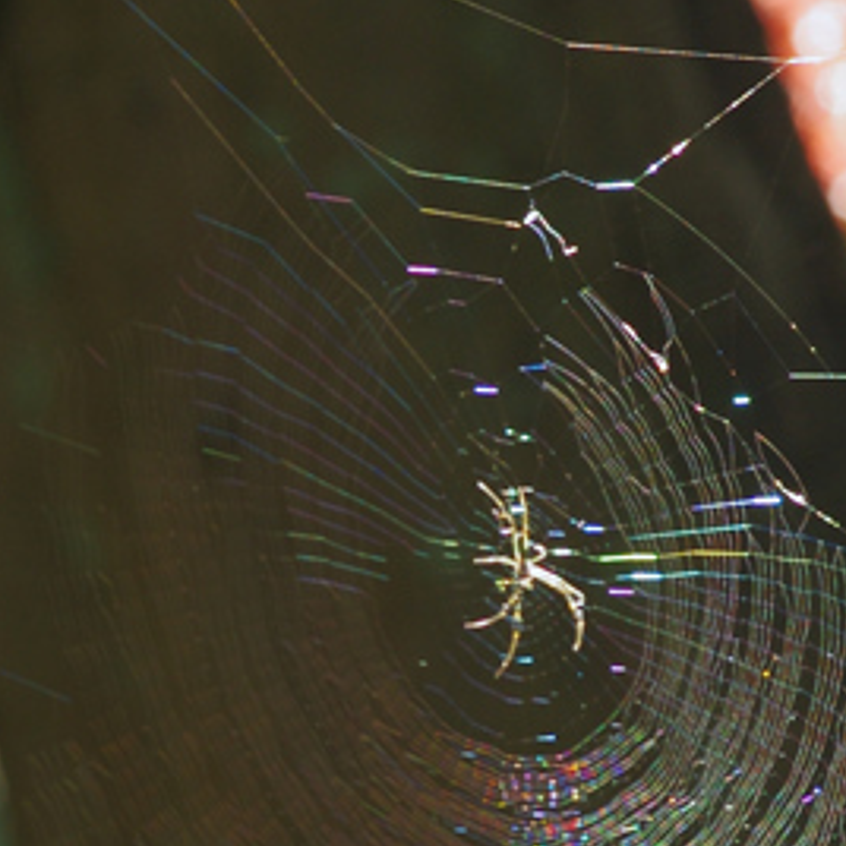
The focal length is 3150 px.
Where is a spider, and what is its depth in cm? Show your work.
Position in the image: (522, 569)
Opposite edges: (490, 484), (516, 658)
Size in the image = √((516 − 490)² + (658 − 484)²) = 176 px
Actual size ≈ 4.8 cm
Depth = focal length × actual size ÷ size in the image = 3150 × 4.8 ÷ 176 = 85.9 cm
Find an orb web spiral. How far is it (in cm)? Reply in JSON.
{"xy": [506, 762], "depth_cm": 87.7}
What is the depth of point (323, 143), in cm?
96.9
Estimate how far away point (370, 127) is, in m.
0.97
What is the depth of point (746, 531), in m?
0.82
